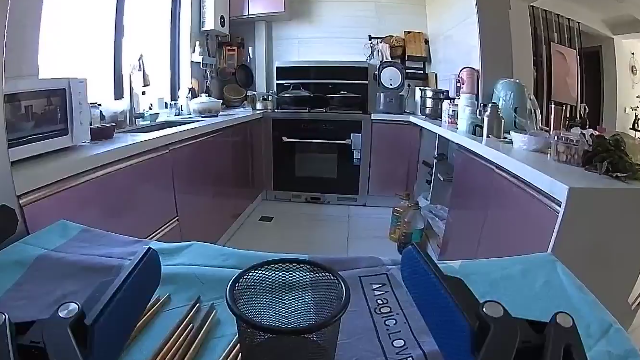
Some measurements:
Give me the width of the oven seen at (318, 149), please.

around 0.80 metres

